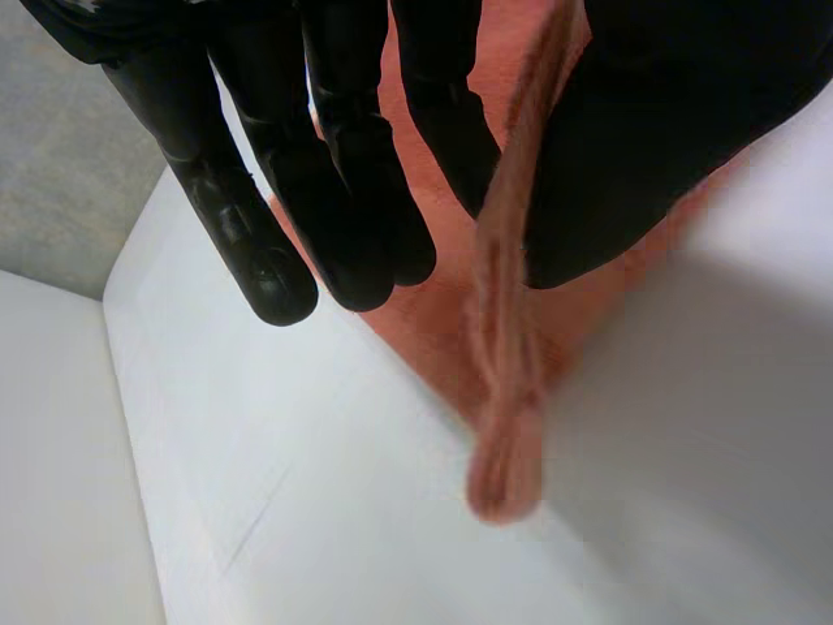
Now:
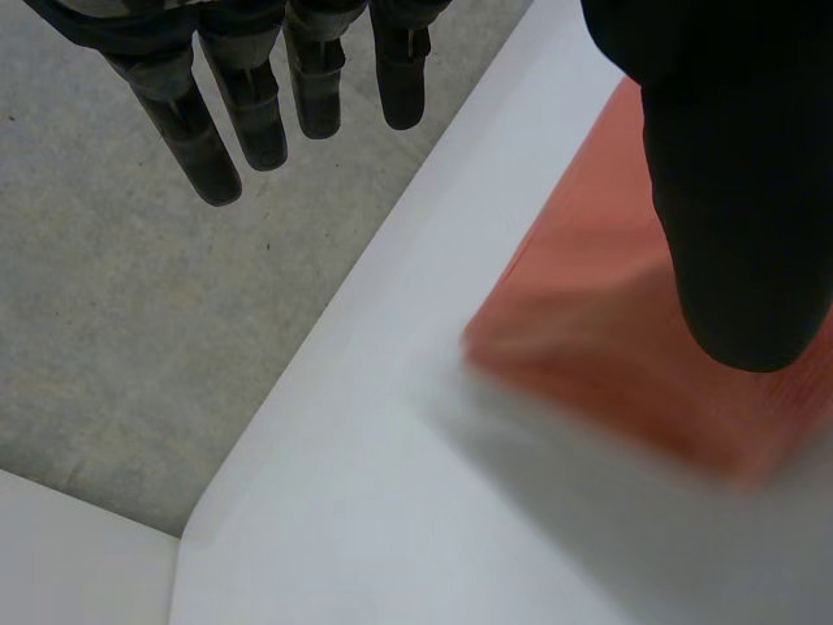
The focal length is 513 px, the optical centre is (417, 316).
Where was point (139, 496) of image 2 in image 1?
[51, 265]
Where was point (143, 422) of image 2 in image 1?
[39, 193]
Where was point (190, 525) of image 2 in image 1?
[108, 290]
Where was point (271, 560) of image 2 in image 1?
[199, 282]
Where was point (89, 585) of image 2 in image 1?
[28, 330]
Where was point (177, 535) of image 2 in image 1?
[98, 299]
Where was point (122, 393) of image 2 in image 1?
[9, 163]
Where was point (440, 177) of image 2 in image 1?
out of view
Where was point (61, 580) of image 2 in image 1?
[0, 326]
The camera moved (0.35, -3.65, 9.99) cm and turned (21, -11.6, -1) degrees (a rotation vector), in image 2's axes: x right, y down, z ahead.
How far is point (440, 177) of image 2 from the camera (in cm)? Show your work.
In image 1: out of view, so can't triangulate
Estimated depth ≈ 56.3 cm
